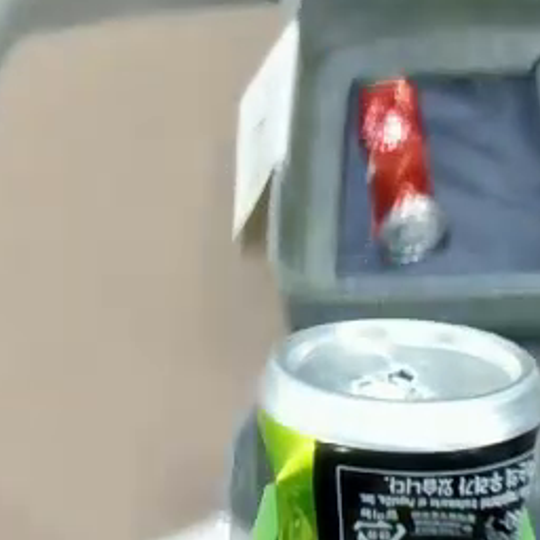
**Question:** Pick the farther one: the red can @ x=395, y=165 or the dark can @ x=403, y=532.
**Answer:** The red can sits farther back.

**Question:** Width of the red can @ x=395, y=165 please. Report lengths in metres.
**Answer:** 0.045 metres

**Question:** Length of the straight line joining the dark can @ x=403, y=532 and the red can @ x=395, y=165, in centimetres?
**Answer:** roughly 44.3 centimetres

